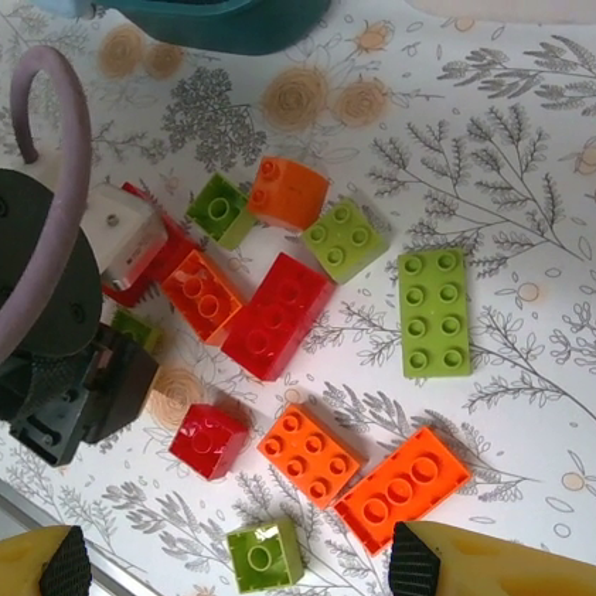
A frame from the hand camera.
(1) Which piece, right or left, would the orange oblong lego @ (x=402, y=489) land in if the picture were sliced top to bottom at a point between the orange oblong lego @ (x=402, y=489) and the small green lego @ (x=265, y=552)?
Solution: right
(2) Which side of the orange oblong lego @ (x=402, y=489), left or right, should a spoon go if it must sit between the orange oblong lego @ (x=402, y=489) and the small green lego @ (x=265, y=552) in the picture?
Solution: left
